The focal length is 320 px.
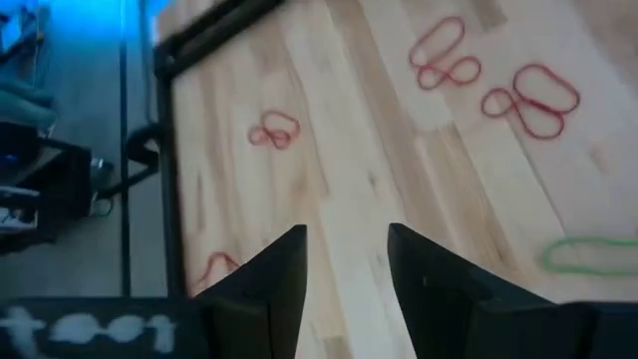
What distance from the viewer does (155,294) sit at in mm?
1689

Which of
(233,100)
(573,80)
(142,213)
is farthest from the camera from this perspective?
(142,213)

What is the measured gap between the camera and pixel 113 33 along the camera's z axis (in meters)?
2.654

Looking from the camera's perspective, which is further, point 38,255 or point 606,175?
point 38,255

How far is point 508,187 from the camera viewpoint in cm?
30.0

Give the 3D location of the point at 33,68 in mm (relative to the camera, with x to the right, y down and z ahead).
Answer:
(-2883, -1146, 3205)

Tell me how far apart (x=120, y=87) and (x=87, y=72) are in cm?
59.1

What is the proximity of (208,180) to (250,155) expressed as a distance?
8.2cm

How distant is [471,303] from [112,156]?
2.594 m

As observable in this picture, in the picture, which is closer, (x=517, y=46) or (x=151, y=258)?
(x=517, y=46)

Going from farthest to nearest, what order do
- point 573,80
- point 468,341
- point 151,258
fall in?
point 151,258
point 573,80
point 468,341

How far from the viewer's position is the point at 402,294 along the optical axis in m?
0.092

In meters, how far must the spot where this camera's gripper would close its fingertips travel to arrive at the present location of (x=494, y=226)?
0.243

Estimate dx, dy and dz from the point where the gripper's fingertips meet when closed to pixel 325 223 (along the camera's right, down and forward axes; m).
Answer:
(-0.005, 0.029, 0.270)

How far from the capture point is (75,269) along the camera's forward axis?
6.849ft

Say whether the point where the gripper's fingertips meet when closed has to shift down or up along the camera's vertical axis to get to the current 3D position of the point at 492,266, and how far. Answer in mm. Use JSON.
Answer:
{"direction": "down", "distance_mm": 57}

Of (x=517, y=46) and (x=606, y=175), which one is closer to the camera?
(x=606, y=175)

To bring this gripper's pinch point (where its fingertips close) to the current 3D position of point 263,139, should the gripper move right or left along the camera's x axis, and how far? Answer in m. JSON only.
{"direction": "left", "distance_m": 0.091}

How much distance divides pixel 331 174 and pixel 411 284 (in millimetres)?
307

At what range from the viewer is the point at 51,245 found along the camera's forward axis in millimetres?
2289

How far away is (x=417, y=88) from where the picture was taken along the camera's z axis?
0.365 meters

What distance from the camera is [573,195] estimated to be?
27.6 cm

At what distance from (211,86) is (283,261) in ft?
1.711

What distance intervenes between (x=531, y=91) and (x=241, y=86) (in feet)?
1.261

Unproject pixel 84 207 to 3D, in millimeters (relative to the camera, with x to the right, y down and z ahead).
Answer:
(-1388, 148, 1875)

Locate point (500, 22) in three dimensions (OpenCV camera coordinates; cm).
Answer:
(19.1, -17.0, 33.9)

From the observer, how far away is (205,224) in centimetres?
46.7
